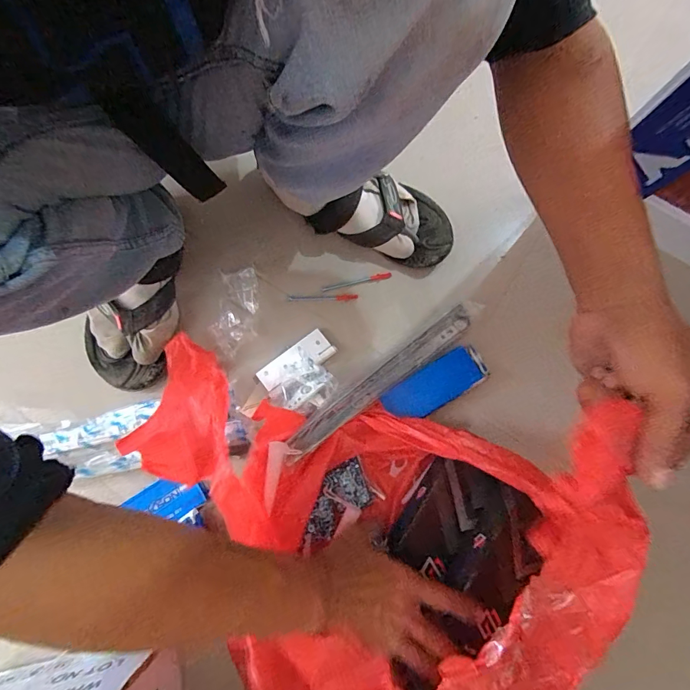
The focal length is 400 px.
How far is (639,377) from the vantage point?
9.91 inches

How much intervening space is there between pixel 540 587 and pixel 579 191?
30.3cm

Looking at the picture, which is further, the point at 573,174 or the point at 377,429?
the point at 377,429

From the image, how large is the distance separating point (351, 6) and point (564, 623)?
45.3 centimetres

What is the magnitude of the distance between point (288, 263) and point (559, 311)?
372mm

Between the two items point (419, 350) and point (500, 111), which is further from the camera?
point (419, 350)

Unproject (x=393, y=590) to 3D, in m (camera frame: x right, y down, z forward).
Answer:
(0.044, 0.224, 0.363)

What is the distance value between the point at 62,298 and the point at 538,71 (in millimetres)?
411

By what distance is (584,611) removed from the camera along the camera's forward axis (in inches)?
12.99

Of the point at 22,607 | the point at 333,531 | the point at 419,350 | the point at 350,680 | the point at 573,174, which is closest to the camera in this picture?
the point at 22,607

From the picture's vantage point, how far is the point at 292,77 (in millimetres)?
210

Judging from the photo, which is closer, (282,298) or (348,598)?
(348,598)

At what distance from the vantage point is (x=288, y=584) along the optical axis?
1.022ft

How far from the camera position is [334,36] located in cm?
18.5

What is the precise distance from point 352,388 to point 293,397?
7.4 cm

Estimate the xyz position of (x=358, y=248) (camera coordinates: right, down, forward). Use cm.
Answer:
(1.9, -13.7, 56.5)

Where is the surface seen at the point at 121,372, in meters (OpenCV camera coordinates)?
(-0.283, 0.035, 0.503)

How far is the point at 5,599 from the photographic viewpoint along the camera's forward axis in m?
0.190

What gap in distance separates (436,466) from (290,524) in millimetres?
177

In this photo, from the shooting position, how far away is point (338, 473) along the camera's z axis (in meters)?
0.486

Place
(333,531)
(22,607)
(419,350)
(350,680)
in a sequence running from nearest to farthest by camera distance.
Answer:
1. (22,607)
2. (350,680)
3. (333,531)
4. (419,350)

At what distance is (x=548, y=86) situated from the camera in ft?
0.968

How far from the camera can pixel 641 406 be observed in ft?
0.825
